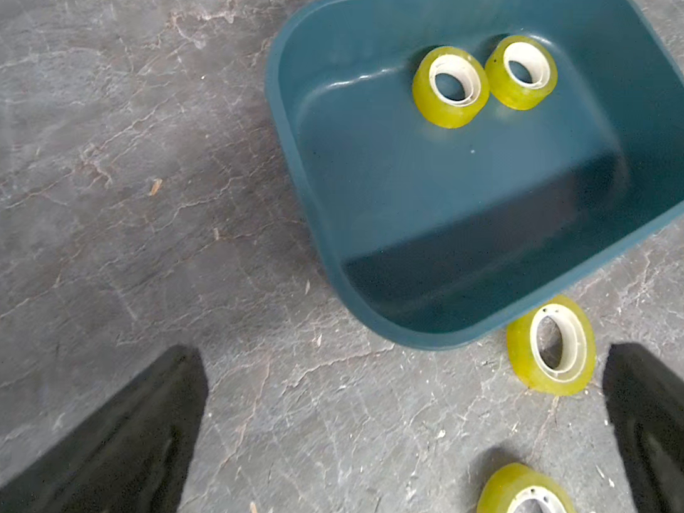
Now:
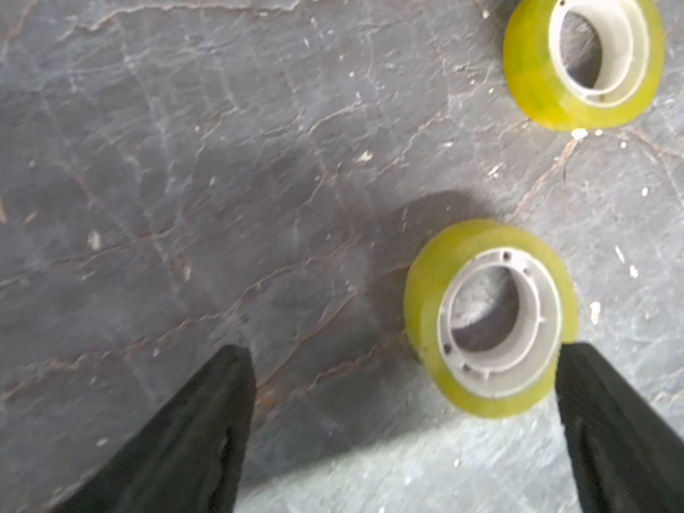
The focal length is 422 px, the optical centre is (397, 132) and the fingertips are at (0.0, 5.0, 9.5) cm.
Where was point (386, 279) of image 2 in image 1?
out of view
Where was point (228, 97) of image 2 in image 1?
[365, 411]
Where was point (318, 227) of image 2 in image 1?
[422, 488]
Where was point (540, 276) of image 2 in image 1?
[554, 502]
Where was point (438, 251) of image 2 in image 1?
[493, 495]
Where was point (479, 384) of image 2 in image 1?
out of view
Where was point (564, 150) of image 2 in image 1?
[552, 403]
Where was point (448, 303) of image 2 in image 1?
out of view
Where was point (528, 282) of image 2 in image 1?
[547, 507]
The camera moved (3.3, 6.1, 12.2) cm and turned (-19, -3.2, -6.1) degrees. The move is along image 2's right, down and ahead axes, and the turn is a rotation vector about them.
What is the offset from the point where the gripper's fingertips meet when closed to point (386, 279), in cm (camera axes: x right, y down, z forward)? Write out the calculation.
Same point in image 1: out of view, so can't triangulate
Depth by eye: about 12.2 cm
Right of the camera: about -0.3 cm
Down from the camera: about 4.0 cm
Offset = (right, down, depth) - fingertips = (-0.3, 4.0, 12.2) - (0.0, 5.0, 9.5) = (-0.3, -1.0, 2.7) cm
If I closed now, would that point be between the fingertips? no
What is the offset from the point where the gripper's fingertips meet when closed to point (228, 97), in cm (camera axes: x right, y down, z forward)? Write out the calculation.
Same point in image 1: (365, 411)
Lens distortion: small
Without the rotation = (365, 411) rotated by (19, 3.2, 6.1) degrees = (373, 238)
Parallax in x = 373 - 228 = 145 px
Pixels from centre = 373 - 397 = -24 px
Depth = (focal length * move right - pixels from centre * move ahead) / parallax = (422 * 3.3 - (-24) * 12.2) / 145 = (1392.6 - (-292.8)) / 145 = 1685.4 / 145 = 11.6 cm
Right of the camera = (x - centre x) * depth / focal length = (228 - 397) * 11.6 / 422 = -4.6 cm
Down from the camera = (y - centre y) * depth / focal length = (97 - 132) * 11.6 / 422 = -1.0 cm
Offset = (right, down, depth) - fingertips = (-4.6, -1.0, 11.6) - (0.0, 5.0, 9.5) = (-4.6, -6.0, 2.1) cm
If I closed now, would that point be between the fingertips? no
